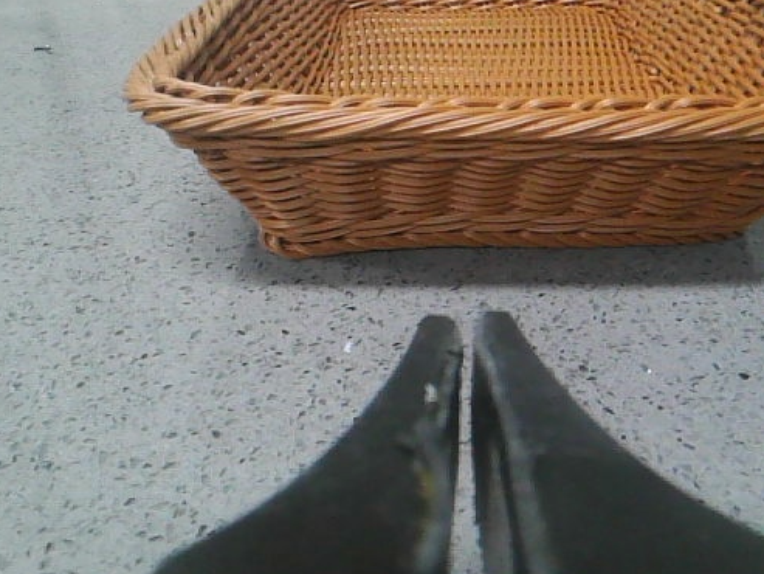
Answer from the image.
TCP lateral offset to the brown basket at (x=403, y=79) (meters; count right as positive): -0.027
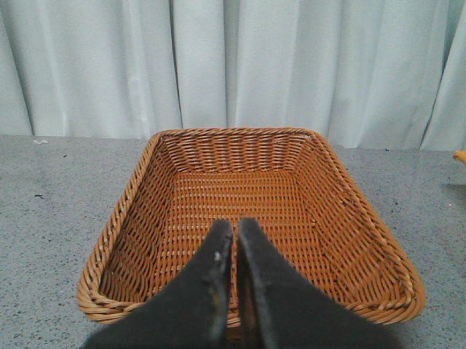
TCP lateral offset to the brown basket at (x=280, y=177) (meters; positive means right): +0.072
